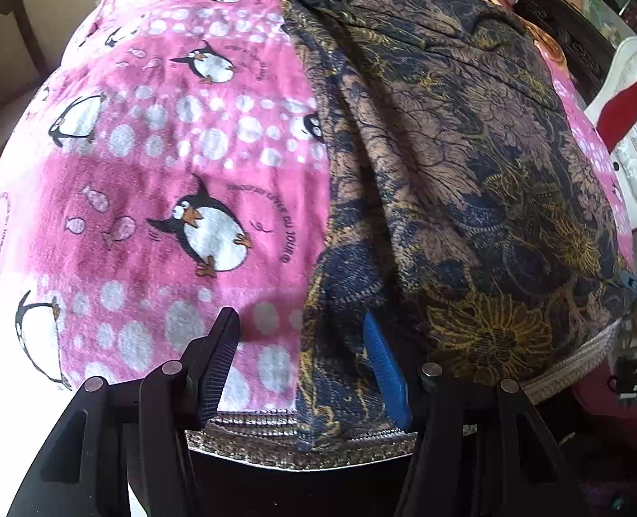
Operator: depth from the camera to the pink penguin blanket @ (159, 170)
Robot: 13.5cm
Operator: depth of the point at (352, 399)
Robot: 11.9cm
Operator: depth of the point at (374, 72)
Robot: 19.6cm
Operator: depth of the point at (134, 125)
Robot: 13.3cm
